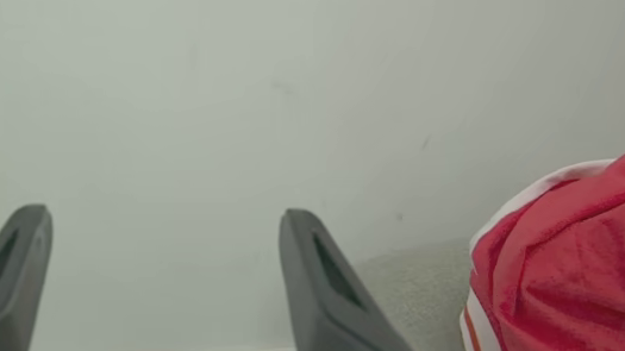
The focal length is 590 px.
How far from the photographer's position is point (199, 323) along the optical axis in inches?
30.69

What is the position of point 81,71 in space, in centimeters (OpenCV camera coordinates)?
(-26.4, -12.1, 63.5)

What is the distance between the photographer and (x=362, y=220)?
2.513 ft

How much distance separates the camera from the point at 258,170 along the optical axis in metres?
0.717

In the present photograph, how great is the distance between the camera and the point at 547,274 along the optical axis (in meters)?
0.287

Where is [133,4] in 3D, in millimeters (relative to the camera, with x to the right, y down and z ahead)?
(-195, -191, 621)

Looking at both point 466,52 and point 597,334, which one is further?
point 466,52

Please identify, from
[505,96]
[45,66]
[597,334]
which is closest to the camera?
[597,334]

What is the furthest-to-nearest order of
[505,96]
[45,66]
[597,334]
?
[505,96]
[45,66]
[597,334]

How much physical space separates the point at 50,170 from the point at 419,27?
0.460 meters

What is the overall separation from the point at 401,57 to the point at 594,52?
21.4cm

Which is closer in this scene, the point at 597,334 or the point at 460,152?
the point at 597,334

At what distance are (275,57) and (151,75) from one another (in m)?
0.143

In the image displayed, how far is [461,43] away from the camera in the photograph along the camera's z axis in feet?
2.314

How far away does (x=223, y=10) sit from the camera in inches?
25.31

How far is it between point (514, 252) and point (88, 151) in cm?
51.8

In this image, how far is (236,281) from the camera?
76.7cm

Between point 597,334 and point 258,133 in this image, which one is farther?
point 258,133

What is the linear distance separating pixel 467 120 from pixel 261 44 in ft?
0.850

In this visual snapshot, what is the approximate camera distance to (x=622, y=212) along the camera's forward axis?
0.284 meters

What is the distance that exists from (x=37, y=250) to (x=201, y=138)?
60.9 cm

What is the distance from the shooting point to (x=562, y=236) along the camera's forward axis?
29.1cm

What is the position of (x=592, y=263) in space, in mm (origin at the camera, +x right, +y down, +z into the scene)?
(118, 38, 282)
